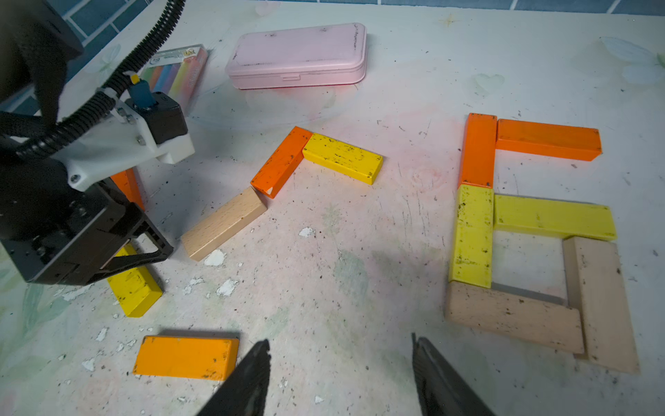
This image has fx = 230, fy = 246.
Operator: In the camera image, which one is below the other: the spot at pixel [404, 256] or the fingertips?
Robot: the fingertips
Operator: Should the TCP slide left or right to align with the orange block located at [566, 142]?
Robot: right
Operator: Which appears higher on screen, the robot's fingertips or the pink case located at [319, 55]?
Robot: the pink case located at [319, 55]
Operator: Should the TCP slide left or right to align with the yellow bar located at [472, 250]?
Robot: right
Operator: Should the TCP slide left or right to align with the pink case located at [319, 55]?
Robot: left
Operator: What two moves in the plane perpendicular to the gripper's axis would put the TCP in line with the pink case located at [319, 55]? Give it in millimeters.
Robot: left 25, up 127
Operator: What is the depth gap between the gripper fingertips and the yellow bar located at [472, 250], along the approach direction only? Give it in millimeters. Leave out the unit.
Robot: 106
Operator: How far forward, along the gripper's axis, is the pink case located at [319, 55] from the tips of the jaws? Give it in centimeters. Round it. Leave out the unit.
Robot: 31
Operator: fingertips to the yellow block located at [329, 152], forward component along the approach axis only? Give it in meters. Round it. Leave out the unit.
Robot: 0.21
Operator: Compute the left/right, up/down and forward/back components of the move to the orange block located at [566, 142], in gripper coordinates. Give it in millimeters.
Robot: right 227, up 46, forward 176
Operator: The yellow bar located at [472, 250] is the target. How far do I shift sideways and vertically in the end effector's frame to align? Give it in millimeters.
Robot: right 116, down 27
